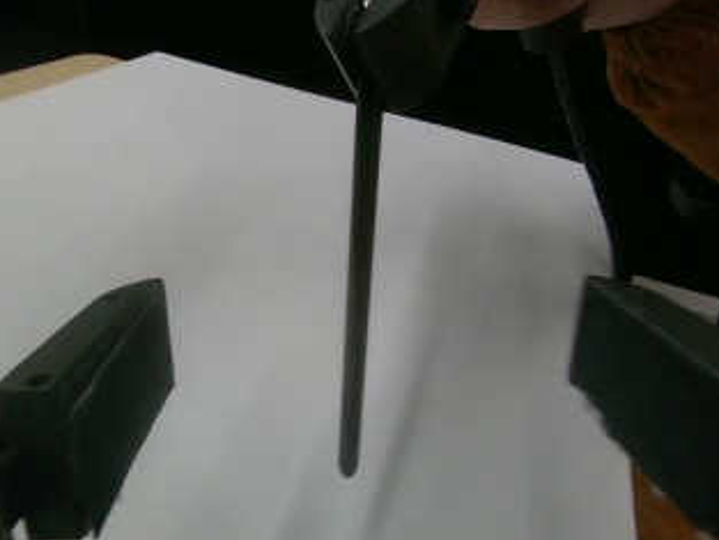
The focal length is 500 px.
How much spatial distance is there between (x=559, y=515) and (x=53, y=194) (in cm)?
32.5

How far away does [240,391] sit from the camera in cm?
21.2

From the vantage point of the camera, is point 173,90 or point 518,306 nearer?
point 518,306

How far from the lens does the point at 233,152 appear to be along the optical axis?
38.9 centimetres

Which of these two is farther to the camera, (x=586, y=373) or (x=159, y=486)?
(x=159, y=486)

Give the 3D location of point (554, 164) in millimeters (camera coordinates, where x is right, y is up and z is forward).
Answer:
(180, 98, 478)

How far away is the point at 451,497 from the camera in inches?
7.58

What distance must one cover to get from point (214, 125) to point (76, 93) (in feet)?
0.45

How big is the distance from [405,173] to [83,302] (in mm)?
262

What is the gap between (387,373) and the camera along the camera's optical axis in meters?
0.24

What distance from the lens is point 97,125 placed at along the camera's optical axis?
1.280 feet

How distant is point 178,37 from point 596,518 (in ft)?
4.17

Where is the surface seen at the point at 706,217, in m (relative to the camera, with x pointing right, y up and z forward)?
(0.218, 0.033, 0.329)

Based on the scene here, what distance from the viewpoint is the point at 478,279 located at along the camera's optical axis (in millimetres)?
310

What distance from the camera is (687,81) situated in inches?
8.70

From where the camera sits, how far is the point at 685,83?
222 millimetres

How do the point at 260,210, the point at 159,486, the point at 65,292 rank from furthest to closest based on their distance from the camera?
the point at 260,210 > the point at 65,292 > the point at 159,486

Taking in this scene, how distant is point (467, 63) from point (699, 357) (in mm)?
957

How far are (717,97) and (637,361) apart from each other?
192 millimetres

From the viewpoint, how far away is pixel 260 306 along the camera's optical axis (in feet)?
0.84

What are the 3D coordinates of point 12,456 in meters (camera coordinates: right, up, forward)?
(-0.041, -0.022, 0.056)

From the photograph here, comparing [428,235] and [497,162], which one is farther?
[497,162]

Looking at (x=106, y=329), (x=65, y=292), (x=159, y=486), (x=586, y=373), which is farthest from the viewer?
(x=65, y=292)
